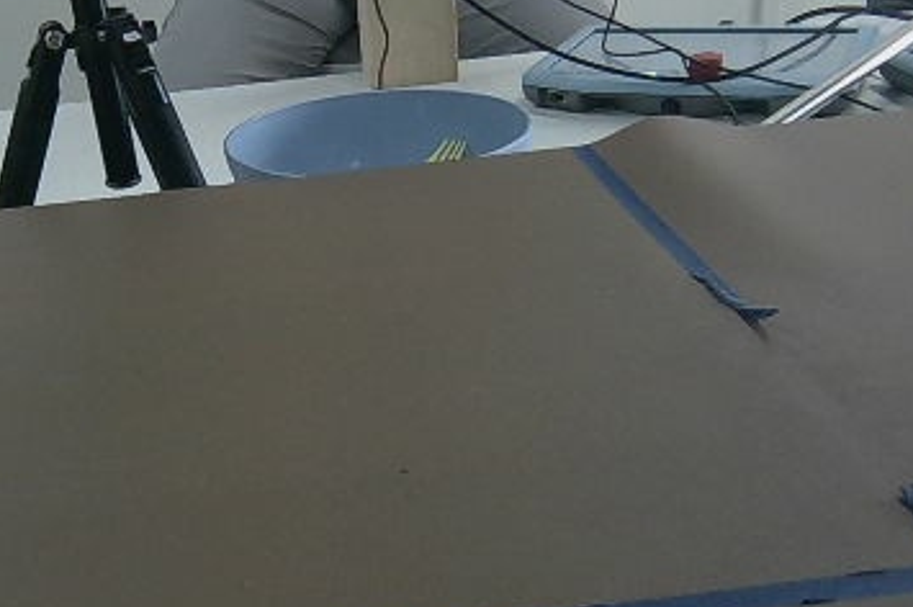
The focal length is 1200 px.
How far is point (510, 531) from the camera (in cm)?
35.2
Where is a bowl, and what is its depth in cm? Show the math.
Pixel: (381, 129)
Endpoints: (224, 146), (526, 113)
Size in pixels = √((526 - 224)² + (146 - 113)²) = 304 px
Real size ≈ 19.6 cm
Depth = focal length × real size / size in pixels = 1200 × 19.6 / 304 = 77.4 cm
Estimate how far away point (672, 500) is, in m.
0.360
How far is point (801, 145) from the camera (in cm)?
64.1
